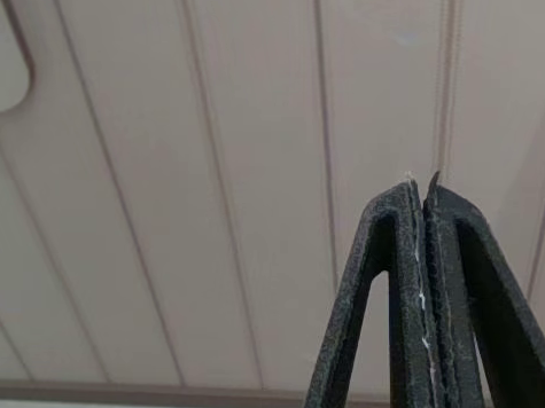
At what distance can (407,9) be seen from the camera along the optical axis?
0.643 metres

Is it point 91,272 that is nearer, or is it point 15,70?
point 15,70

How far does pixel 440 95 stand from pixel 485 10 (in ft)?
0.311

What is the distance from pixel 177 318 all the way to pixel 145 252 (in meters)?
0.124

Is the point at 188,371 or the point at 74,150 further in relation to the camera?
the point at 188,371

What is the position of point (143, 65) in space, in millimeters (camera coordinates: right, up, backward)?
(-118, 129, -723)

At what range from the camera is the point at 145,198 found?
33.18 inches

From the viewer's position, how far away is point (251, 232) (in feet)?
2.801

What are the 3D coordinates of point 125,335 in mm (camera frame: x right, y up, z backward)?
(-194, -179, -1025)

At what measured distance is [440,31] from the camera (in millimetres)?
650

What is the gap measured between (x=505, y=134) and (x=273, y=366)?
488mm

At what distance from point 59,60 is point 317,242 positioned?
0.331m

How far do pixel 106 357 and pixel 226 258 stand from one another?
0.292 m

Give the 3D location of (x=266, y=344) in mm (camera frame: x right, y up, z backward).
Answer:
(-4, -190, -997)

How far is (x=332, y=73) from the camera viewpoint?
697 millimetres

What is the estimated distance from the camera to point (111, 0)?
68.1 centimetres

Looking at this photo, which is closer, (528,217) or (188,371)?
(528,217)

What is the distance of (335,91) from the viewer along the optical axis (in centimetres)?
71.0

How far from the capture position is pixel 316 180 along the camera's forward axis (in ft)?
2.589

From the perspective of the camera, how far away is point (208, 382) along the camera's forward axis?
1.076 meters

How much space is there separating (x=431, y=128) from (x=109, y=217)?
38.2cm
